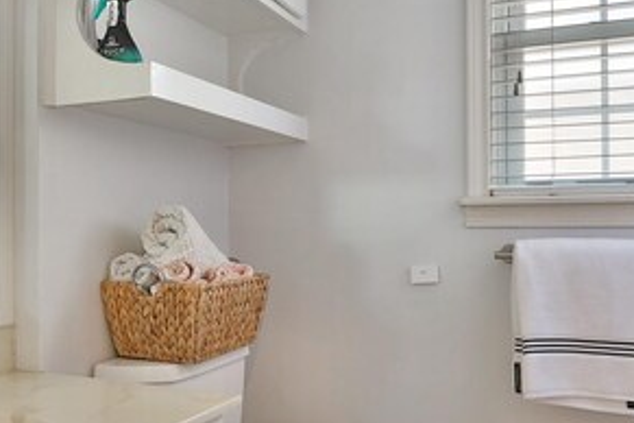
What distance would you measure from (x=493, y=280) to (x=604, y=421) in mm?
454

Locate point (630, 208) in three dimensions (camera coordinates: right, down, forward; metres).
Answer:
(0.79, 0.00, 1.74)

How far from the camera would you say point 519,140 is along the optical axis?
1.89 metres

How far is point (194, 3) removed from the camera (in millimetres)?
1809

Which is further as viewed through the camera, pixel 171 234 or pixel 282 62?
pixel 282 62

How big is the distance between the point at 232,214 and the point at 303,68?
0.51 meters

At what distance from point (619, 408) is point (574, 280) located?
0.33 metres

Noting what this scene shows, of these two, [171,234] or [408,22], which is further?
[408,22]

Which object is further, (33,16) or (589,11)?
(589,11)

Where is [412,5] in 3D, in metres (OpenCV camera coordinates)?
(0.27, -0.59, 1.96)

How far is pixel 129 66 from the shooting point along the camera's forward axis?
4.37 ft

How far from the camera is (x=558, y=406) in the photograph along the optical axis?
5.85 ft

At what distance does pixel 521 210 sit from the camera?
6.00 feet

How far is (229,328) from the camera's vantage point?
1608 mm

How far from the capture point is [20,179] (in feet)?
4.53

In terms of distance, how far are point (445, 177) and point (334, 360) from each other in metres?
0.63

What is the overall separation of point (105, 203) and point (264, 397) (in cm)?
85

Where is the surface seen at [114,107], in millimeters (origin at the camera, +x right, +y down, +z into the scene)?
(-455, -229, 1471)

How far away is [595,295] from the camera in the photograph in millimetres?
1678

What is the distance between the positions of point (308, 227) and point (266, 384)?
0.51m

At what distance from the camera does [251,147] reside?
2.11m
